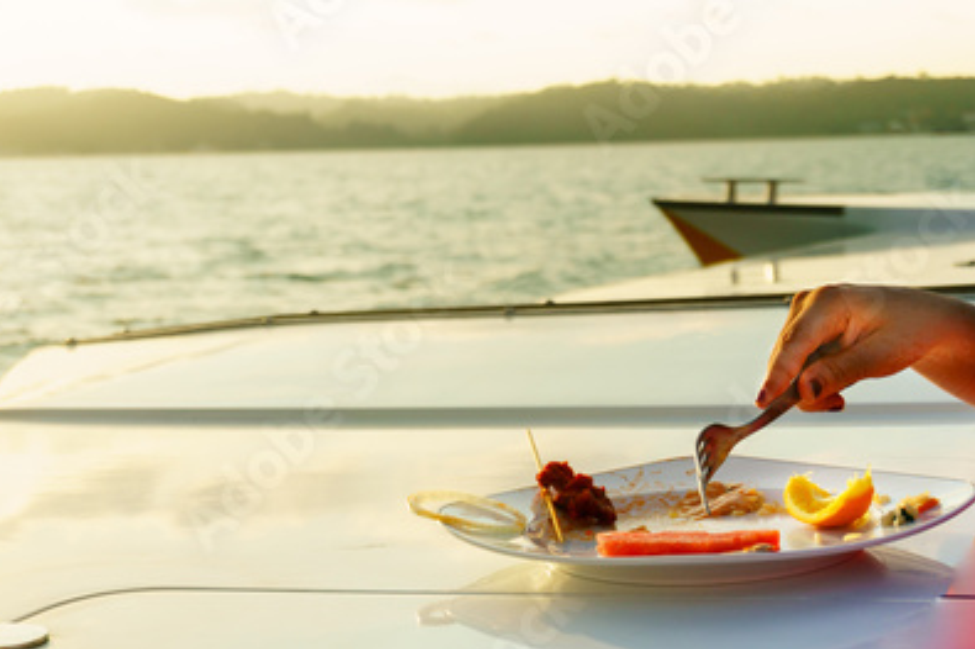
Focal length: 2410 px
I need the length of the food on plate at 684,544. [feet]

0.3

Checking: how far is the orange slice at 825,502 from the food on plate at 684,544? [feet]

0.4

